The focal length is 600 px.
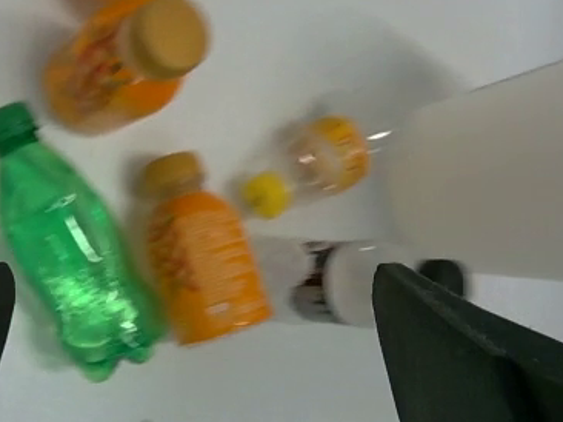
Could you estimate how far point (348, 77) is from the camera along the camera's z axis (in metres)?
0.527

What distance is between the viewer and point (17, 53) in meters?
0.349

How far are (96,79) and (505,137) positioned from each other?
30.3 cm

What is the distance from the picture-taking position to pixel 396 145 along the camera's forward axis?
554mm

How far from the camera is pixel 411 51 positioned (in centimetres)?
58.4

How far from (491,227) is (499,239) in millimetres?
11

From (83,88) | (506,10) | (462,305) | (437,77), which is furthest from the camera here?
(506,10)

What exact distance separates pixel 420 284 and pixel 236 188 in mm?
324

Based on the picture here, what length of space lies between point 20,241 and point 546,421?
11.76 inches

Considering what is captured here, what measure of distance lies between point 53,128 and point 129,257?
94mm

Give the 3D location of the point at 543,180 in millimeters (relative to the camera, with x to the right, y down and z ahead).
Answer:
(179, -21, 434)

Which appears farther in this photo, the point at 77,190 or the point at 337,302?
the point at 337,302

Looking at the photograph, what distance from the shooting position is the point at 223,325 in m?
0.348

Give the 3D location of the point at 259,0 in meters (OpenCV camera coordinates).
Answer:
(-0.018, -0.165, 0.471)

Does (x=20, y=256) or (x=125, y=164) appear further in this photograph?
(x=125, y=164)

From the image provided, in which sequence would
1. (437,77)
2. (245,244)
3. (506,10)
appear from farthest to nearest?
(506,10) > (437,77) > (245,244)

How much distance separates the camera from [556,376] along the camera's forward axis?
0.080 metres

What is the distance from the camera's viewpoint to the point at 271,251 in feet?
1.442

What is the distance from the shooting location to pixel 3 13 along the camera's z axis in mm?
345

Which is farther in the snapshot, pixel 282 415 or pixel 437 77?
pixel 437 77

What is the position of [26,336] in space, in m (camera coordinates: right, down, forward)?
(-0.150, 0.074, 0.339)

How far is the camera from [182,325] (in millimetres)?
352

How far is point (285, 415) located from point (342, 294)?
13.4cm
